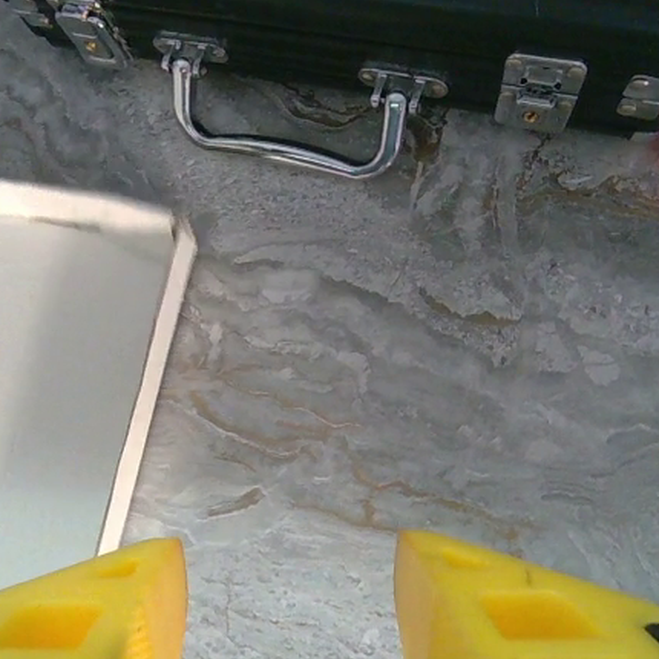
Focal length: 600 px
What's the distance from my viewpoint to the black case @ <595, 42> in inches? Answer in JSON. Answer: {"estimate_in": 7.5}
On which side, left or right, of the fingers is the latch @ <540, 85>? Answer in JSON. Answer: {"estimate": "right"}
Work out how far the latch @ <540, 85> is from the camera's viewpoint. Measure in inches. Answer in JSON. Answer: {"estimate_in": 8.3}
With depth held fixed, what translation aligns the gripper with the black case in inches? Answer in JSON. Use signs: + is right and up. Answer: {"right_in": 3.9, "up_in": 3.0}
